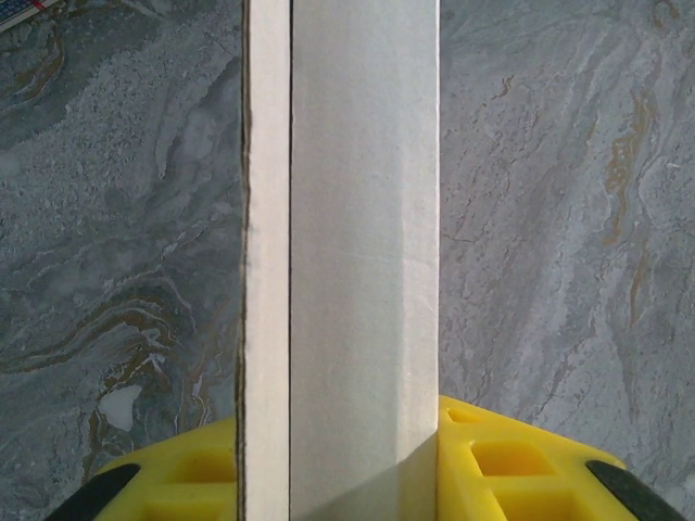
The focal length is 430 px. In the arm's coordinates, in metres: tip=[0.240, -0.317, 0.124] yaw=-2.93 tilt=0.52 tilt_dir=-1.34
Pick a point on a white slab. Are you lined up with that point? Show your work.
White slab: pixel (264, 363)
Spot straight below the gripper: (358, 421)
Offset right in the image ≈ -0.012 m
Offset up in the image ≈ 0.019 m
Image right, in the arm's axes = (cos(yaw), sin(yaw)) = (cos(-2.93), sin(-2.93)) = (-0.978, -0.210)
Image up, in the arm's axes = (-sin(yaw), cos(yaw)) = (0.210, -0.978)
Move = offset right × image right + offset up × image up = -0.012 × (-0.978, -0.210) + 0.019 × (0.210, -0.978) = (0.016, -0.016) m
Goal = tip + move = (0.240, -0.317) + (0.016, -0.016) = (0.256, -0.333) m
Distance to move = √(0.016² + (-0.016)²) = 0.023 m
Lined up (within 0.02 m)? 0.023 ≥ 0.02, so no
